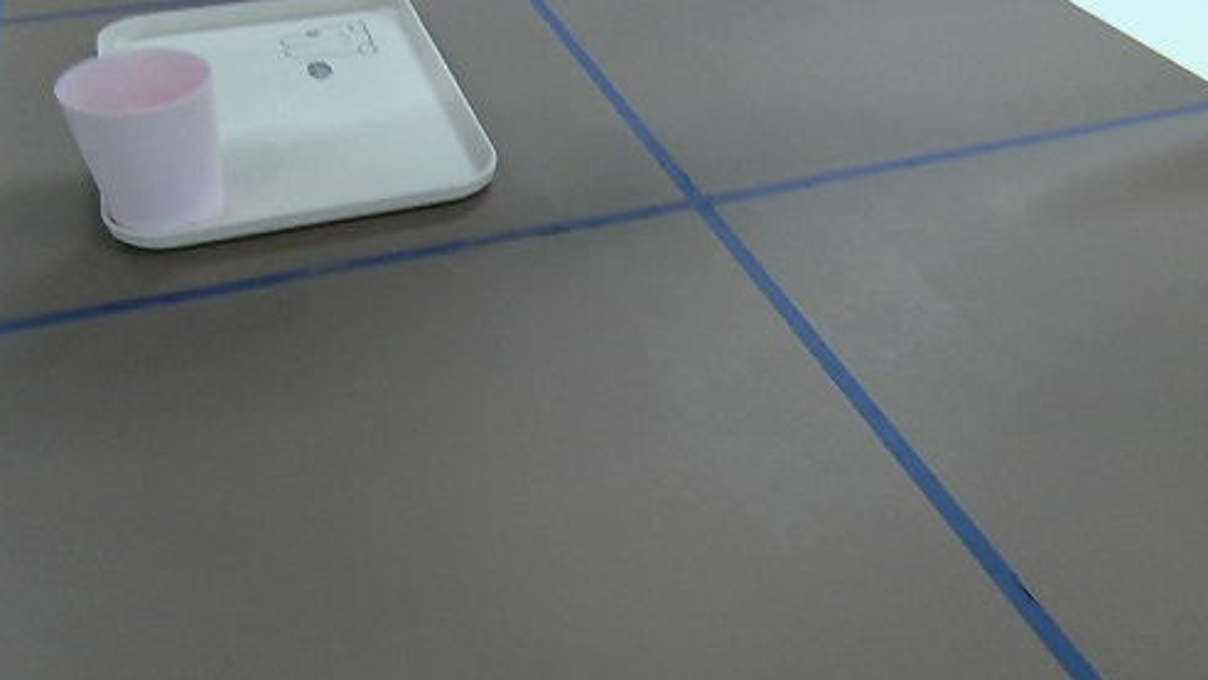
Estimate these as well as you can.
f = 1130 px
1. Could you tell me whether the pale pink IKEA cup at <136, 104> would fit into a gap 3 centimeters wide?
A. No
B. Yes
A. No
